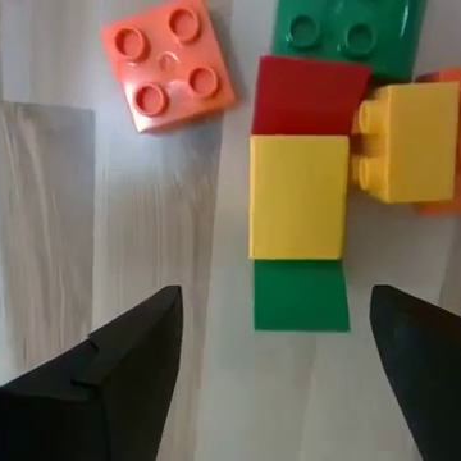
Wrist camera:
(1) Of the right or left border of the picture, which does the green block at x=301, y=300 sit away from?
Solution: left
(2) If the camera were pointing due south, would the green block at x=301, y=300 be east or west of the small orange brick at x=161, y=46?
Solution: west
(3) In standard image coordinates, is the x value of the small orange brick at x=161, y=46 less than half the image width?
Solution: yes
(4) Trimming the image from the top edge downward, which of the green block at x=301, y=300 or the small orange brick at x=161, y=46 stays visible longer?
Solution: the green block
